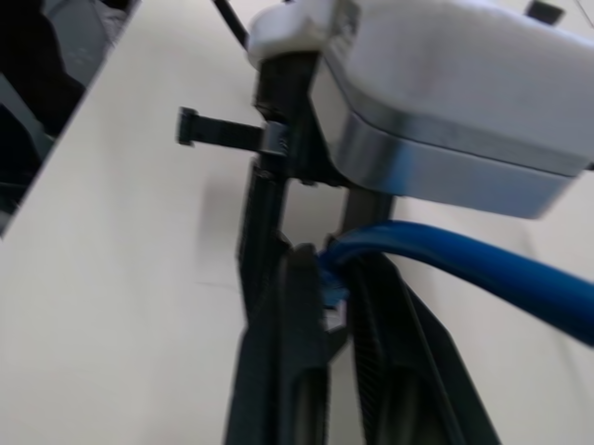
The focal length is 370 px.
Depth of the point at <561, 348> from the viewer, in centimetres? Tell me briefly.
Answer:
16.6 centimeters.
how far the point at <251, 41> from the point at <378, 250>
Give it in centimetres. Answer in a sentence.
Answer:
That's roughly 7.7 centimeters.
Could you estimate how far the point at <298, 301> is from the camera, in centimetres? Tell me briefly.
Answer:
Depth: 6.9 centimeters.
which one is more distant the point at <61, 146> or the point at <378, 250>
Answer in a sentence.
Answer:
The point at <61, 146> is further away.
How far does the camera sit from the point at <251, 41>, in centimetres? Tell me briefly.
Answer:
Roughly 10.8 centimeters from the viewpoint.
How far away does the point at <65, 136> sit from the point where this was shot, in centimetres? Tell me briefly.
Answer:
Roughly 17.6 centimeters.
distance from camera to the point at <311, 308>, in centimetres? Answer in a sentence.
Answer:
The point at <311, 308> sits about 6.8 centimeters away.
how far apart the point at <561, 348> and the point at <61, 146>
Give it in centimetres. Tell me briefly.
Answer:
25.1 centimeters
